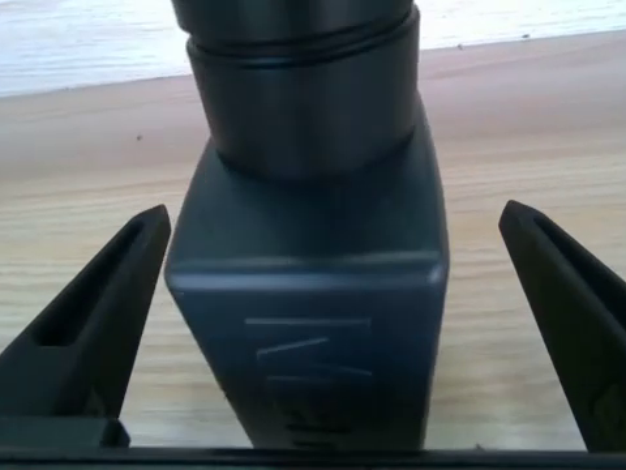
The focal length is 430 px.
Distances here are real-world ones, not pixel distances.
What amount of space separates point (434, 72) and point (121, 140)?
0.693ft

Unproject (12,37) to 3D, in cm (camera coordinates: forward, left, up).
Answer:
(30.9, 22.1, 14.6)

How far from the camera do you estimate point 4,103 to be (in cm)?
33.7

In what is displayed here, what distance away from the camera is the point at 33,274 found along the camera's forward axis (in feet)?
0.656

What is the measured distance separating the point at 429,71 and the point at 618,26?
0.441ft

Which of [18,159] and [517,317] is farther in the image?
[18,159]

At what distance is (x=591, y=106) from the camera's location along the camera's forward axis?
0.240 m

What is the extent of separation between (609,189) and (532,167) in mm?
33

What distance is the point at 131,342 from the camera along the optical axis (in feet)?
0.303

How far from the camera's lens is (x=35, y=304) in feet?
0.617

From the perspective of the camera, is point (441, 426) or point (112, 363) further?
point (441, 426)

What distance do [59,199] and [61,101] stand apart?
0.132 metres

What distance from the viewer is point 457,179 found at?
0.209 meters

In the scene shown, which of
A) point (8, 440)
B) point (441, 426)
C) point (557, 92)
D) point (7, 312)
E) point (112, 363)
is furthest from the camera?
point (557, 92)

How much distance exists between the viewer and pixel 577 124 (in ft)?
0.752

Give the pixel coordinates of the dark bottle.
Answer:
[309,327]

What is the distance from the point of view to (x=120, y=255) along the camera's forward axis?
9.9 cm

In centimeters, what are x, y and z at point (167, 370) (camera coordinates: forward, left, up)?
(15.2, 5.2, -4.8)
